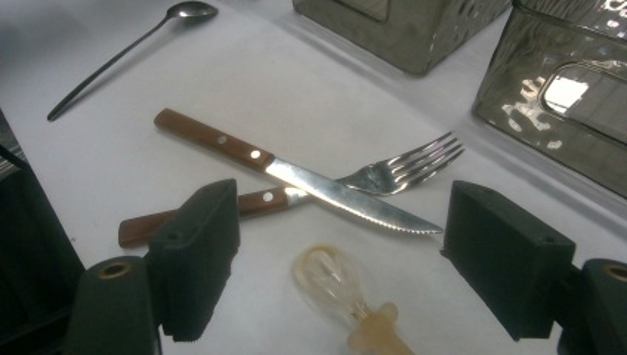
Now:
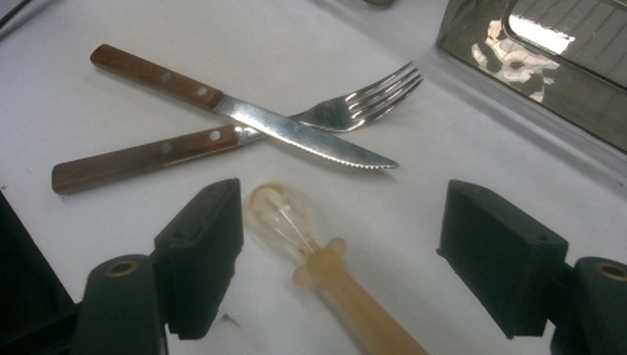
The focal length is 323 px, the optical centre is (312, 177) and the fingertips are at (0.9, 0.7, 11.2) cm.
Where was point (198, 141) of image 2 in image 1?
[252, 201]
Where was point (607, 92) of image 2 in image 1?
out of view
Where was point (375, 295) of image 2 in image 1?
out of view
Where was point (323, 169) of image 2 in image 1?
[370, 232]
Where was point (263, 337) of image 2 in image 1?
out of view
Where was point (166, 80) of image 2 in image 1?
[222, 142]
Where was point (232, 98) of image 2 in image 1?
[283, 161]
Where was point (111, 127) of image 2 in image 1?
[171, 186]
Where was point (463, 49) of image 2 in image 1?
[498, 117]
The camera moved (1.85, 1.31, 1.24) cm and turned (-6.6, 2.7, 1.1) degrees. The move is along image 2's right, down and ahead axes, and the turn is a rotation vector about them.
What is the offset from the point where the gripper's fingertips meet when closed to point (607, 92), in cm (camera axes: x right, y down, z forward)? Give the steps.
Match in image 1: out of view, so can't triangulate
Depth ~ 14.9 cm
Right of the camera = (x - centre x) * depth / focal length = (607 - 312) * 14.9 / 323 = 13.6 cm
Down from the camera = (y - centre y) * depth / focal length = (92 - 177) * 14.9 / 323 = -3.9 cm
From the fingertips = (right, down, depth) - fingertips = (13.6, -3.9, 14.9) - (0.9, 0.7, 11.2) = (12.7, -4.6, 3.7) cm
Is that point where the fingertips would close? no
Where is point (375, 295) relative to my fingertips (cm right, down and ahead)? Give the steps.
Match in image 1: out of view, so can't triangulate
Depth ~ 14.3 cm
Right of the camera = (x - centre x) * depth / focal length = (375 - 312) * 14.3 / 323 = 2.8 cm
Down from the camera = (y - centre y) * depth / focal length = (295 - 177) * 14.3 / 323 = 5.2 cm
From the fingertips = (right, down, depth) - fingertips = (2.8, 5.2, 14.3) - (0.9, 0.7, 11.2) = (1.9, 4.5, 3.1) cm
Is that point where the fingertips would close? no
